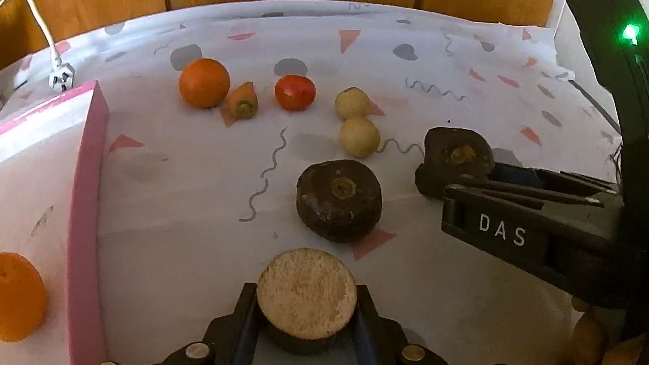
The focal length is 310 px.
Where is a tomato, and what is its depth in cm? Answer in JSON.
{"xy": [296, 92], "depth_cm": 20.8}
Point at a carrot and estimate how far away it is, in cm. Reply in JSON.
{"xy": [243, 103], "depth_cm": 19.8}
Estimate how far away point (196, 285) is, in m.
0.124
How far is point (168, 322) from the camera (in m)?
0.111
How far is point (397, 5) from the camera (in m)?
0.401
